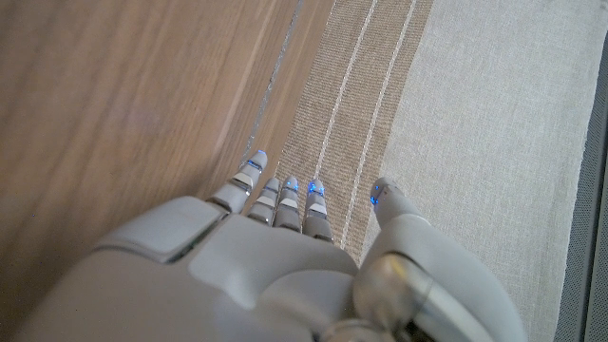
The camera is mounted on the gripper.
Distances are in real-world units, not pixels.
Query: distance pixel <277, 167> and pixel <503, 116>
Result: 65.0 cm
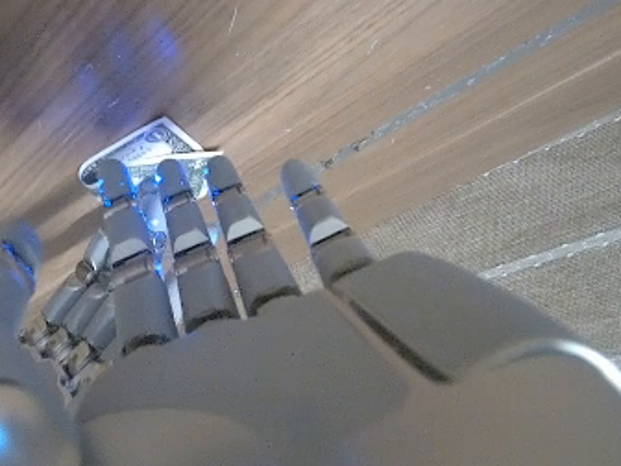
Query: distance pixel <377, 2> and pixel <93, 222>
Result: 19.5 cm
